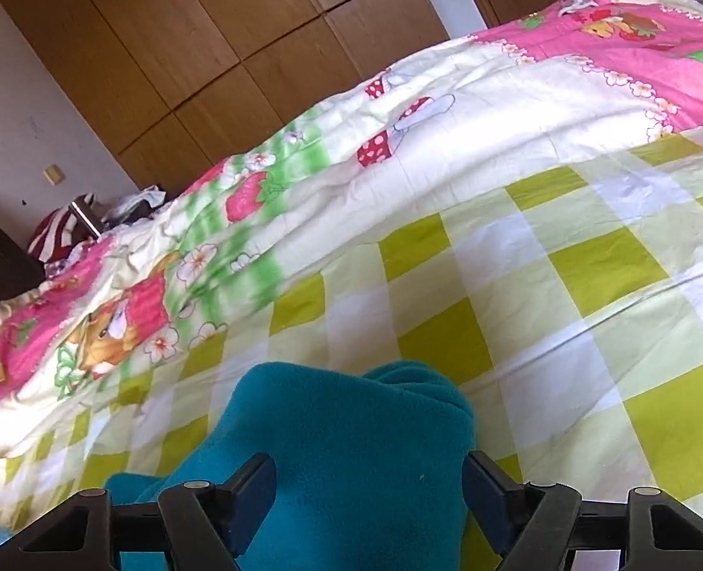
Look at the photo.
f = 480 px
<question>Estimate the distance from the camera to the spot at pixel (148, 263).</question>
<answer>The distance between the lens and the spot at pixel (148, 263) is 80.6 centimetres.</answer>
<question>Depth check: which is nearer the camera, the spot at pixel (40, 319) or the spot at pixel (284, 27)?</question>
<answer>Comparing the spot at pixel (40, 319) and the spot at pixel (284, 27), the smaller distance from the camera belongs to the spot at pixel (40, 319).</answer>
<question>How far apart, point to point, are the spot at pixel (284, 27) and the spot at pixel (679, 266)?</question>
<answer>The distance of the spot at pixel (284, 27) from the spot at pixel (679, 266) is about 199.2 centimetres.</answer>
